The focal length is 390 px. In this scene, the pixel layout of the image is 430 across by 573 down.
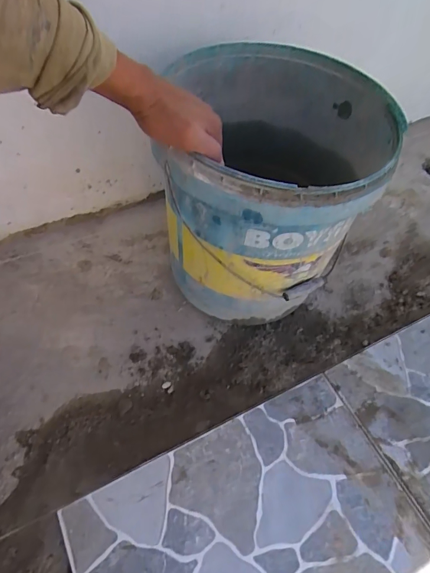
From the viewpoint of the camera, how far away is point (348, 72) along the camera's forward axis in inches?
22.67

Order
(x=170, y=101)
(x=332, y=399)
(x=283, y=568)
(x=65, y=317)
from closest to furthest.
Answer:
(x=170, y=101)
(x=283, y=568)
(x=332, y=399)
(x=65, y=317)

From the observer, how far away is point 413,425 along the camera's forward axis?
0.565m

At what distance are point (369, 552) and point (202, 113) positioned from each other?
55.4 cm

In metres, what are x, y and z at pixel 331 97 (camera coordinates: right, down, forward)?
(0.179, -0.292, 0.594)

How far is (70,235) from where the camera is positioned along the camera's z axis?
0.752 m

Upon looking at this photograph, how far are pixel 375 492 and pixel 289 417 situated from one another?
14.2 cm

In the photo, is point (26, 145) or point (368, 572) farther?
point (26, 145)

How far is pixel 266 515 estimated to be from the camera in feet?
1.587

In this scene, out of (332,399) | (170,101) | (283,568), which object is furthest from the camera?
(332,399)

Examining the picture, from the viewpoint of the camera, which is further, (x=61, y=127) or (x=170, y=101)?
(x=61, y=127)

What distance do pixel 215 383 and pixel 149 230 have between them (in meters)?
0.359

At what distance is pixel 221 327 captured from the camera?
26.15 inches

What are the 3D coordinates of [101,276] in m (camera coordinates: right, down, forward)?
(-0.210, -0.019, 0.711)

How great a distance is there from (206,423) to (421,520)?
0.302 m

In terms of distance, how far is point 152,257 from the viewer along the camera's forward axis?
0.753 m

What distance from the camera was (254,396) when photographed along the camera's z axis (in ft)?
1.894

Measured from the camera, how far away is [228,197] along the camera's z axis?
0.416 meters

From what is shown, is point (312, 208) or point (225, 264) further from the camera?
point (225, 264)

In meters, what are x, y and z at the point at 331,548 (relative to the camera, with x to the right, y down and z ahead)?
(0.142, 0.320, 0.470)

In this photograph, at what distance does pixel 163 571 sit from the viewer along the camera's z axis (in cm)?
44.4

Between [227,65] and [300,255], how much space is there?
1.109 ft

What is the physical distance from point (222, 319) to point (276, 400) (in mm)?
162
